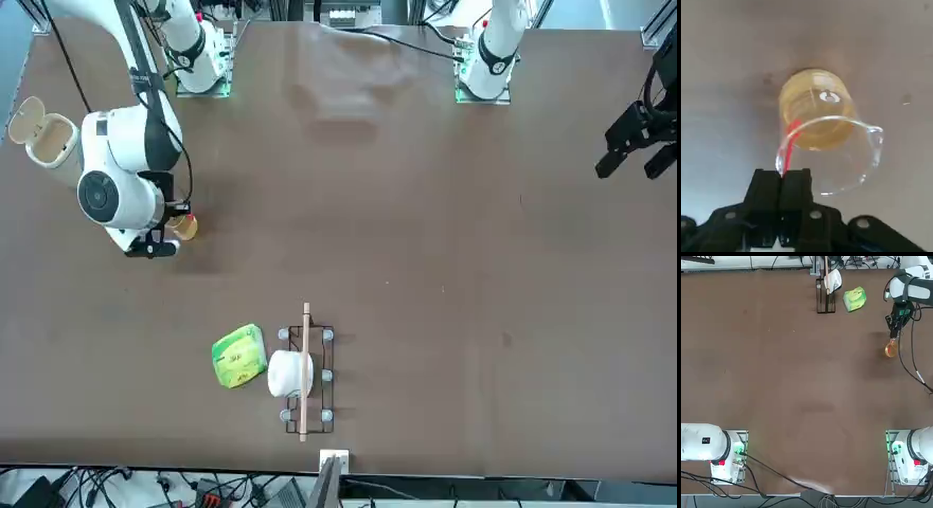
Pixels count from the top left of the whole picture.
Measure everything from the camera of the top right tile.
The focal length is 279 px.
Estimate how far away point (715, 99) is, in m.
0.28
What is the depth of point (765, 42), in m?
0.26
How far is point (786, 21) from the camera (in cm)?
24.9
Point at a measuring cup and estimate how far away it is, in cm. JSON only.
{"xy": [822, 137], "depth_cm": 26.9}
